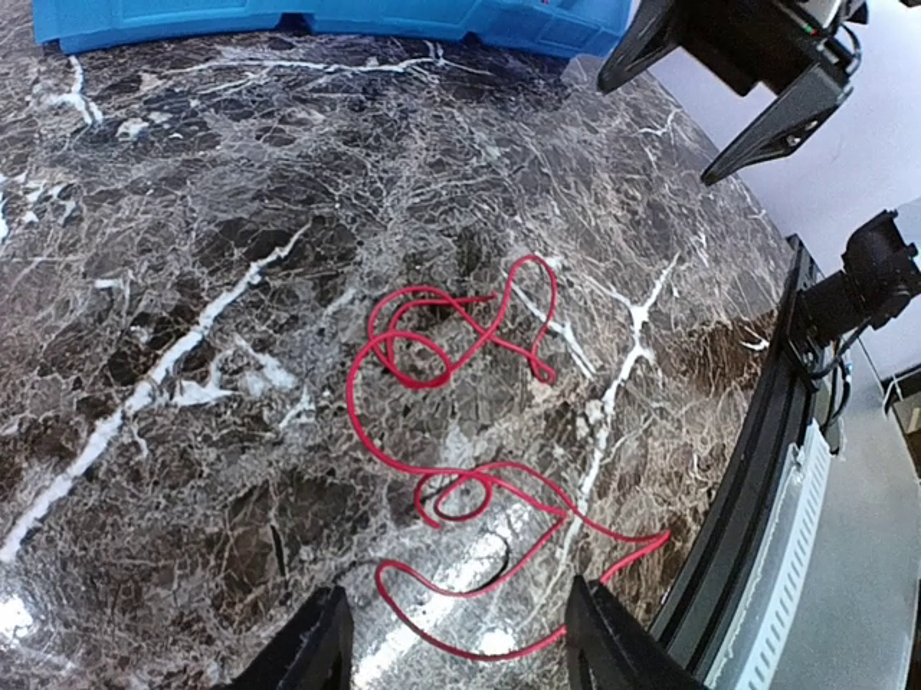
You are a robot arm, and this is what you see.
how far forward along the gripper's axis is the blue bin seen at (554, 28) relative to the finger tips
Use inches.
approximately 13.7 in

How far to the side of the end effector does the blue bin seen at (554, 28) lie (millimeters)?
right by 81 mm

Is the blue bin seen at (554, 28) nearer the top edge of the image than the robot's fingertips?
yes

